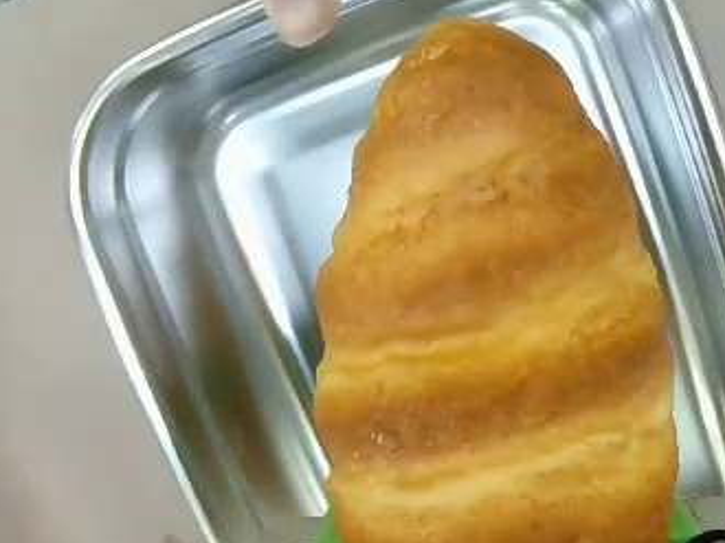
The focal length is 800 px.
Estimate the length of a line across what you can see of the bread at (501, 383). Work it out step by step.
True size ≈ 4.9 cm
Endpoints: (317, 383), (673, 383)
Apparent size = 673 - 317 = 356 px
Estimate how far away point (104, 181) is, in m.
0.16
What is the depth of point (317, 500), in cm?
20.9
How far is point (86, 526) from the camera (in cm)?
23.3
